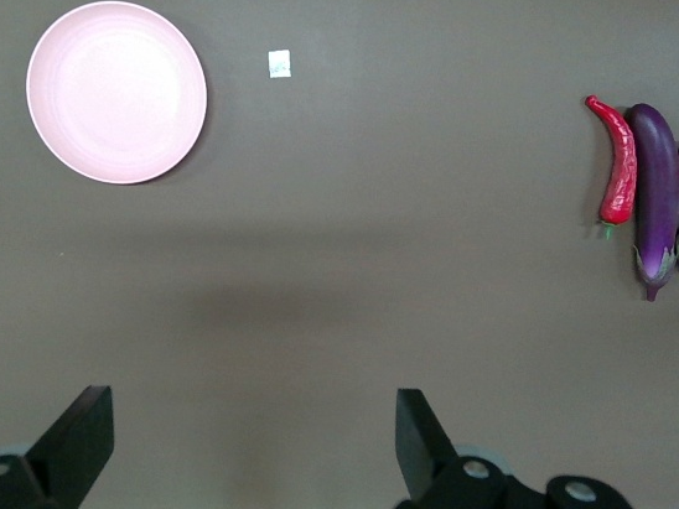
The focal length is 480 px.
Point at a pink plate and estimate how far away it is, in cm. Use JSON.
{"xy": [115, 81], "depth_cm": 54.9}
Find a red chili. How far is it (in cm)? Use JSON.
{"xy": [620, 198], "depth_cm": 57.1}
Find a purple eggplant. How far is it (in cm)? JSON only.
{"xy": [656, 146], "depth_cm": 55.6}
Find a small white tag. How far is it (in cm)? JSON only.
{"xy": [278, 57], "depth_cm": 55.2}
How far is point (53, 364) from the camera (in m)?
0.604
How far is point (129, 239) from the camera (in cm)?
58.1
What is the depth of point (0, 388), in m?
0.608
